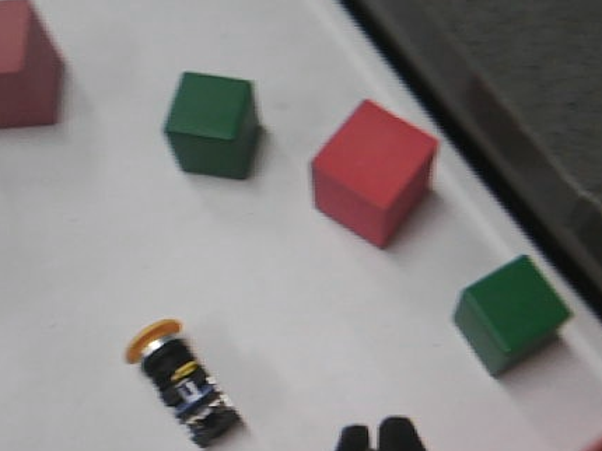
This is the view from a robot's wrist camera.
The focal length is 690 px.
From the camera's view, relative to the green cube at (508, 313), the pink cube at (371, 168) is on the left.
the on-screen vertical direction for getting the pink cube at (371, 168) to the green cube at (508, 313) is down
